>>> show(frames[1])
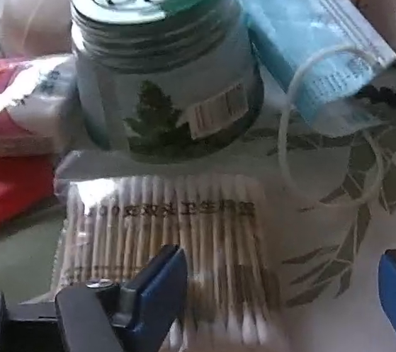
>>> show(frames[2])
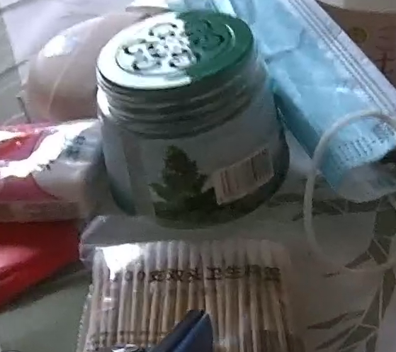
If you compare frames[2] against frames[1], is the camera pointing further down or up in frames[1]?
down
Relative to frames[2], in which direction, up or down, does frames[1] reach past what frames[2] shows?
down
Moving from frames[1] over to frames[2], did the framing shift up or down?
up
